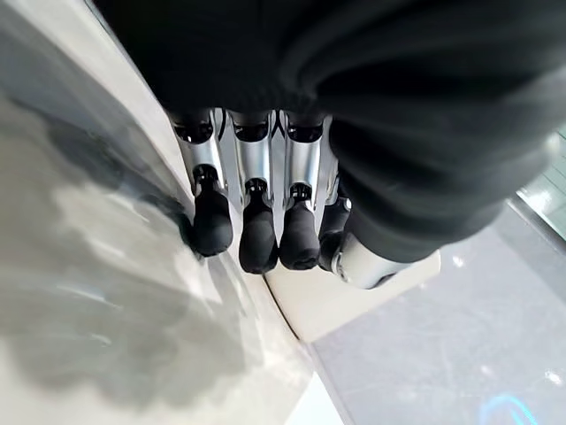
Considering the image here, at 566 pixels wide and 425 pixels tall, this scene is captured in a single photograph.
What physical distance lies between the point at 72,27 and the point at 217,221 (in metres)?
0.11

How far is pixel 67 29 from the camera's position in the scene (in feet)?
0.39

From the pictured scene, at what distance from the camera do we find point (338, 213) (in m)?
0.13

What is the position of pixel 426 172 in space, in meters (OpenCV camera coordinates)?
(0.028, -0.012, 0.056)

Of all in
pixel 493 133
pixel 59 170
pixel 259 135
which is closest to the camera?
pixel 493 133

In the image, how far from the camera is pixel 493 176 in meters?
0.05

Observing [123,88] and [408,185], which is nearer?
[408,185]

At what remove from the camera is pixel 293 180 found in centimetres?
13.2

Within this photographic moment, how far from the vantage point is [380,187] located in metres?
0.07

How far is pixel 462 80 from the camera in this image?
4.2 cm

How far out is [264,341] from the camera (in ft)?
0.54

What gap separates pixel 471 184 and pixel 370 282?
2.58 inches

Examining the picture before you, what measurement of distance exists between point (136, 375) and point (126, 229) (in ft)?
0.14

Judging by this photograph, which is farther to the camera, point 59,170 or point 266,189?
point 266,189

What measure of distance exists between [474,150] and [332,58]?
3.0 cm

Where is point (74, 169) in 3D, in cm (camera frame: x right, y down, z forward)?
(-5.6, -1.6, 7.3)

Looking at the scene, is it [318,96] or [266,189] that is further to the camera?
[266,189]

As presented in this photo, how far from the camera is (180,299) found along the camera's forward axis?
0.09m

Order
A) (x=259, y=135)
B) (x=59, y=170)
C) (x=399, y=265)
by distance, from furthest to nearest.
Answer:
(x=259, y=135), (x=399, y=265), (x=59, y=170)

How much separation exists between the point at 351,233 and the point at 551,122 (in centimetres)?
6.2

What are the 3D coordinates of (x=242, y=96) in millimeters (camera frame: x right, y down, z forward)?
(-12, -34, 72)

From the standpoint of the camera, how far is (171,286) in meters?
0.09

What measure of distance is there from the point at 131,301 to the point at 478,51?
0.08 metres
